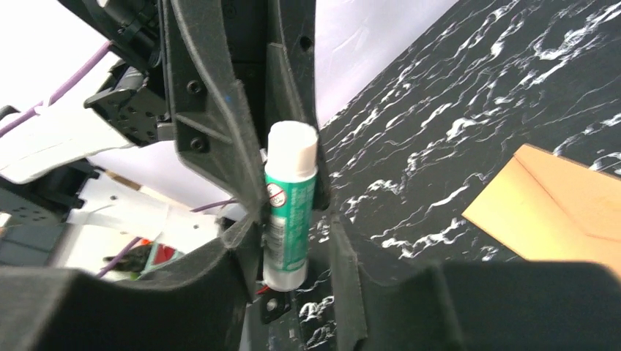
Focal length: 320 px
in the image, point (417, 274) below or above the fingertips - below
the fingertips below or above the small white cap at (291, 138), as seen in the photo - below
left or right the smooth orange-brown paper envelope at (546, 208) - right
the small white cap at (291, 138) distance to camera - 11.0 cm
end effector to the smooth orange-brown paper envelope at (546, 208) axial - 10.0 cm
